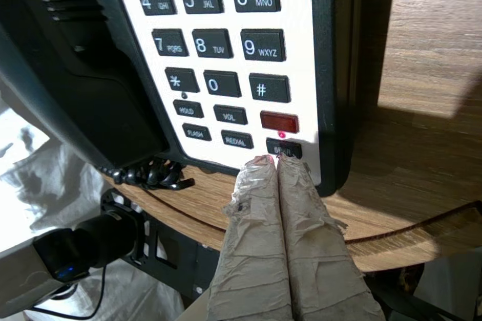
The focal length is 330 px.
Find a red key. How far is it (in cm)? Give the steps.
Position in the image: (279, 122)
Opposite edges: (261, 119), (298, 125)
Size in the image = sqrt((298 - 261)^2 + (125 - 119)^2) = 37 px
Actual size ≈ 1.5 cm
Distance from the camera = focal length * actual size / size in the image = 330 * 1.5 / 37 = 13.4 cm
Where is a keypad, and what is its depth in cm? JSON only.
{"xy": [224, 82], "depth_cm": 12.4}
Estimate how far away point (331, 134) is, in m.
0.121
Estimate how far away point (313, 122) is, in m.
0.119
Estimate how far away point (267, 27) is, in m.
0.102
